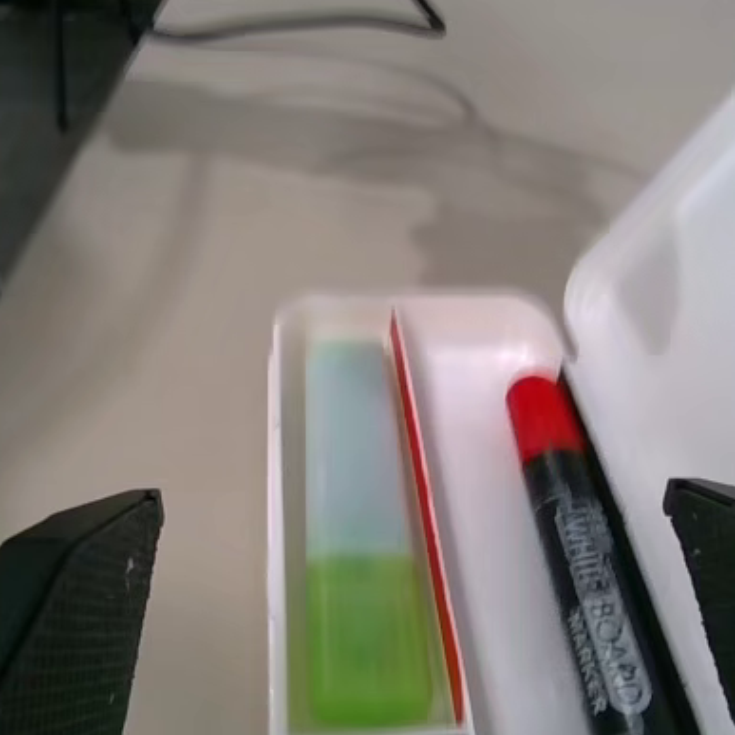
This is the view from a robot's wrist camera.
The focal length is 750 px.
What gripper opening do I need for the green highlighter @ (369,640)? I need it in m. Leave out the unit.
0.026
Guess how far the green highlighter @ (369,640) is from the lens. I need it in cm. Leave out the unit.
16.4
